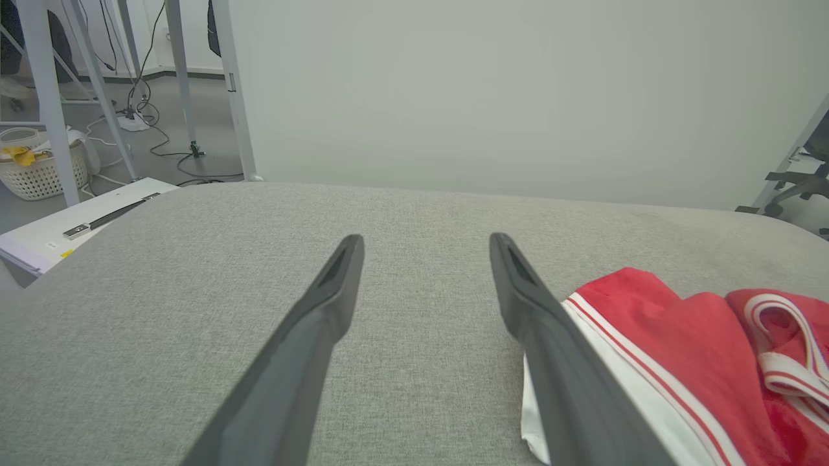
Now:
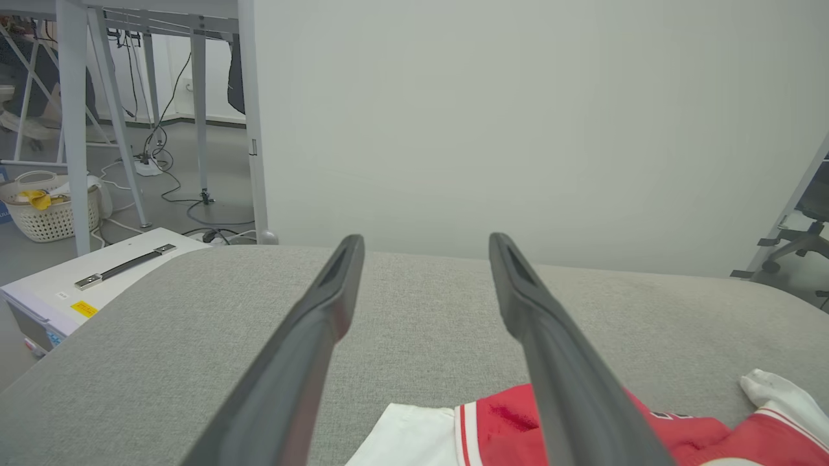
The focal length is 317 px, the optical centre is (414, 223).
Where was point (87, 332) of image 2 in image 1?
[61, 267]
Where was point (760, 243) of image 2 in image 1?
[768, 177]
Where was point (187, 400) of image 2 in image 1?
[162, 323]
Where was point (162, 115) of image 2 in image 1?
[142, 68]
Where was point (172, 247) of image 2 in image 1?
[158, 194]
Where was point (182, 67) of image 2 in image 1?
[158, 14]
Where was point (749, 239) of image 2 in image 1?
[758, 173]
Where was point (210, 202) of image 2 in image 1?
[200, 155]
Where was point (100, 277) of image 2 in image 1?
[88, 226]
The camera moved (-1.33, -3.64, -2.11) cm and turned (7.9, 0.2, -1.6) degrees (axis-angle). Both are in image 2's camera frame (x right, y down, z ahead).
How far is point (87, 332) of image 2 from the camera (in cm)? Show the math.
Match in image 1: (61, 267)
Lens distortion: too large to triangulate
Depth by eye ≈ 27.6 cm
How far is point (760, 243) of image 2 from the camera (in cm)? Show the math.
Match in image 1: (768, 177)
Lens distortion: too large to triangulate
Depth by eye ≈ 72.0 cm
